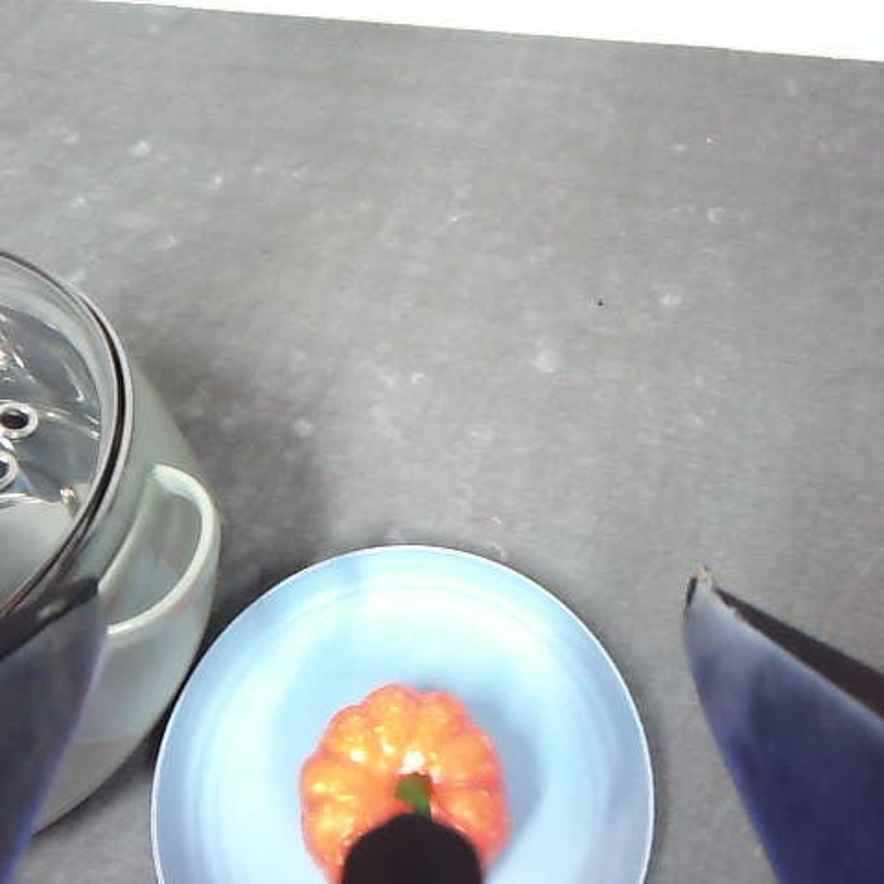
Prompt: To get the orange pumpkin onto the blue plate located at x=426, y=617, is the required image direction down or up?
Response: Up.

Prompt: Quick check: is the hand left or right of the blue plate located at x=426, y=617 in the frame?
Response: Left.

